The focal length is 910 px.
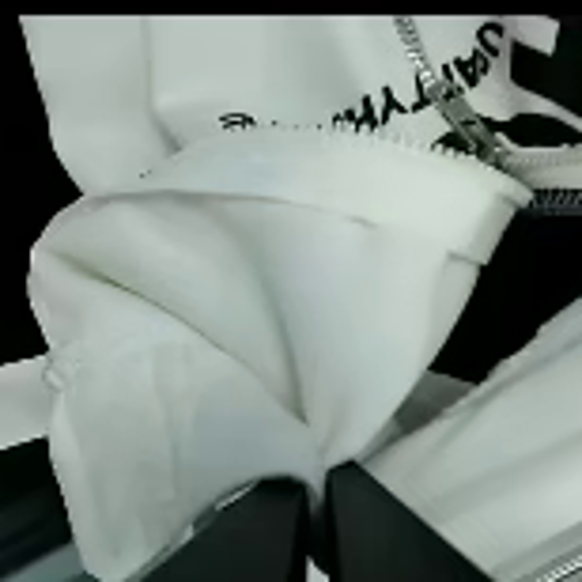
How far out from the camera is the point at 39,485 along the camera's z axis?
1.150 feet

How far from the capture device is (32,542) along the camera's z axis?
35.7cm

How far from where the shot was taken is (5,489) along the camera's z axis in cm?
34.9

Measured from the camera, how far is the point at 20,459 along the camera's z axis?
0.347 m

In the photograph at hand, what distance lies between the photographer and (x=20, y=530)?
0.355 metres
